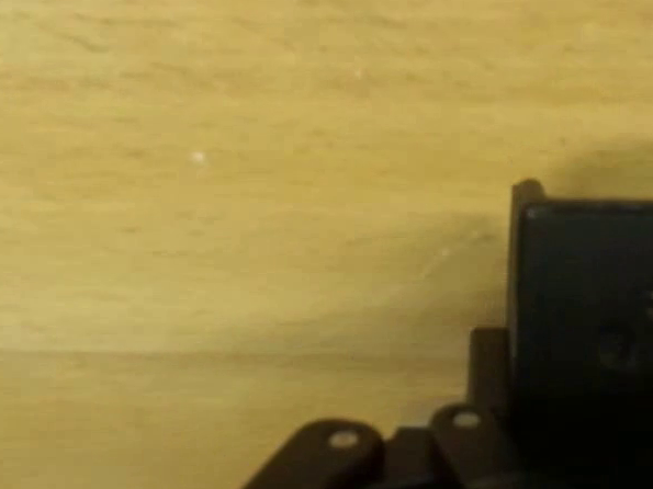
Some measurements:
Would the spot at pixel x=348, y=101 be more than 3 inches from the camera in this shot? Yes or no? Answer: yes
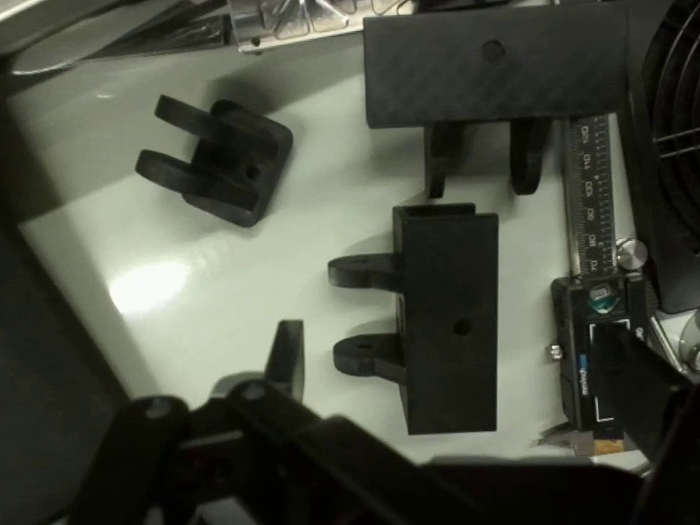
Would the long bracket seen at x=451, y=321 be more than 3 inches from the camera in this shot? Yes or no? Answer: yes
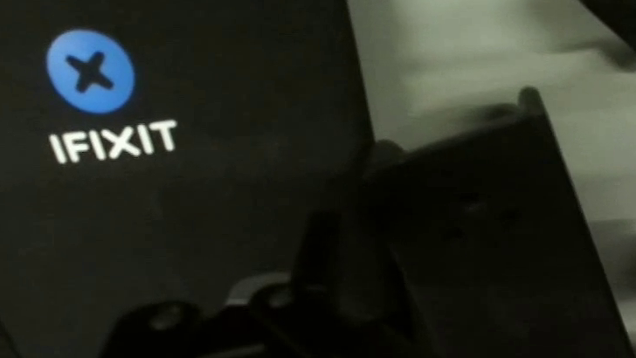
Would the black block seen at x=494, y=248 be more than 8.8 inches from the camera in this shot? Yes or no? Answer: no
